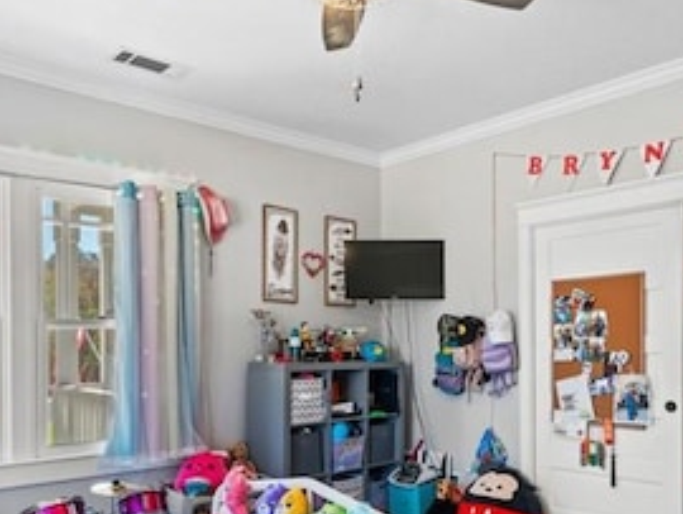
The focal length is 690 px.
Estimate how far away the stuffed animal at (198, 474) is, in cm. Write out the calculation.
Edges: (176, 471), (228, 471)
True size ≈ 28.3 cm
Size in the image = 228 - 176 = 52 px
Depth = focal length · true size / size in the image = 690 · 28.3 / 52 = 375.5 cm
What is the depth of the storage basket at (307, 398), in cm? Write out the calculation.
Edges: (309, 375), (309, 425)
True size ≈ 30.7 cm
Size in the image = 425 - 375 = 50 px
Depth = focal length · true size / size in the image = 690 · 30.7 / 50 = 423.7 cm
